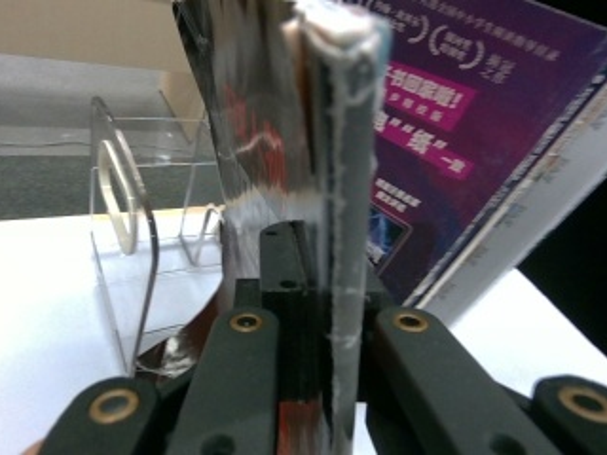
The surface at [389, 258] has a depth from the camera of 26 centimetres.
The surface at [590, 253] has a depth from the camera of 100 centimetres.
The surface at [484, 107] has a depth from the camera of 21 centimetres.
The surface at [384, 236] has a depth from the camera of 26 centimetres.
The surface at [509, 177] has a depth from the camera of 20 centimetres.
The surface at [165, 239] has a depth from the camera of 37 centimetres.
